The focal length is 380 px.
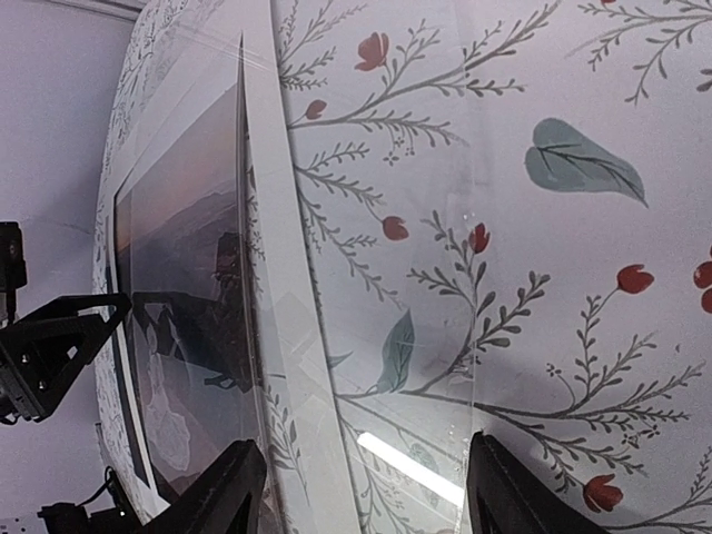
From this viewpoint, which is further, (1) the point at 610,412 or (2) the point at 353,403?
(2) the point at 353,403

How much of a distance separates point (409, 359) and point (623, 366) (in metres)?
0.061

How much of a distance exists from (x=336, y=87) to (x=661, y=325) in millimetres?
128

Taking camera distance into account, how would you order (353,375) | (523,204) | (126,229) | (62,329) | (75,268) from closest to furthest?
(523,204) < (353,375) < (62,329) < (126,229) < (75,268)

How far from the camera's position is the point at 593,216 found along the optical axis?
77 mm

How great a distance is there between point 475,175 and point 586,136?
3.2 centimetres

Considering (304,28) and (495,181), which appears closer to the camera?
(495,181)

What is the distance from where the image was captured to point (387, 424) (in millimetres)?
116

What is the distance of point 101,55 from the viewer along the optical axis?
43.4cm

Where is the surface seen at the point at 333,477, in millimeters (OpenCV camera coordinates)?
(-10, 83, 133)

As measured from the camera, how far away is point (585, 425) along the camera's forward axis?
76 mm

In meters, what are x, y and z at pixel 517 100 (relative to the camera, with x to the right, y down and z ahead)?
(0.042, -0.043, 0.088)

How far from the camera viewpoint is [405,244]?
0.367 ft

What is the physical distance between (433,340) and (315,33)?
13.0cm

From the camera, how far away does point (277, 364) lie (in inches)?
5.99

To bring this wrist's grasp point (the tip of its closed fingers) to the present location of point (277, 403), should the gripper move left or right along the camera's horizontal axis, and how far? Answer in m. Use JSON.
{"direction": "left", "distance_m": 0.036}

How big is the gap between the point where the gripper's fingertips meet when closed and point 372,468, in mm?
33

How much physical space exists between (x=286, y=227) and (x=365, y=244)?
41mm

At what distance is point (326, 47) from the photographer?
0.444 feet

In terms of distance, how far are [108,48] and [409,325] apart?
631 mm

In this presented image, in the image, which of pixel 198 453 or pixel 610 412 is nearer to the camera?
pixel 610 412

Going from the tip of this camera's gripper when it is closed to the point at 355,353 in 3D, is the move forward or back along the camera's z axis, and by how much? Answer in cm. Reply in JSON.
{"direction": "forward", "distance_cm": 3.2}

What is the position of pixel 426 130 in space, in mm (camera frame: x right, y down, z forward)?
(20, -40, 107)

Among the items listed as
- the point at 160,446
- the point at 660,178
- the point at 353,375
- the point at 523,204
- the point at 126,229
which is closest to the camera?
the point at 660,178

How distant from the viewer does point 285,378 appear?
0.491ft

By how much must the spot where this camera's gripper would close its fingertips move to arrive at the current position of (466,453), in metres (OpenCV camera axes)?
(0.030, 0.002, 0.004)

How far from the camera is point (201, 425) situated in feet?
0.671
